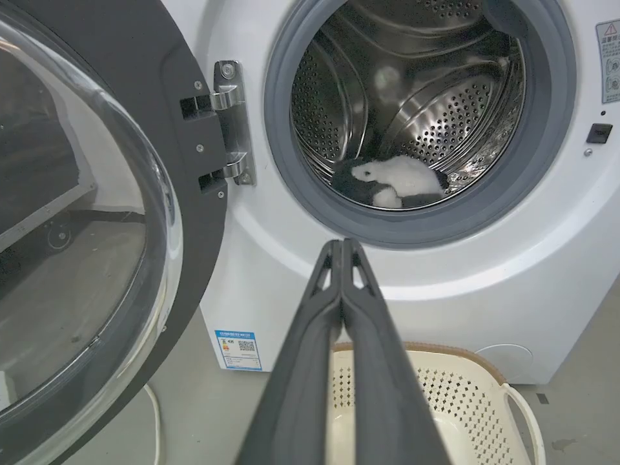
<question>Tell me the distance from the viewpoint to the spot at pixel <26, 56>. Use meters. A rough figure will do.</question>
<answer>0.16 meters</answer>
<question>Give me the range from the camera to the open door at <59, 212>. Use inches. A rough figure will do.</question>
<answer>10 inches</answer>
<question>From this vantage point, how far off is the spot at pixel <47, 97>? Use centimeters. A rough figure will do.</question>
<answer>18 centimeters</answer>
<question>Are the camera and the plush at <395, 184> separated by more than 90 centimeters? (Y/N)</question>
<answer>N</answer>
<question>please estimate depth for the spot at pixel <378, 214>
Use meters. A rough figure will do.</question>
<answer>0.49 meters</answer>
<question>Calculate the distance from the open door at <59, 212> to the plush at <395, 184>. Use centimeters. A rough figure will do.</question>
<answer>46 centimeters</answer>
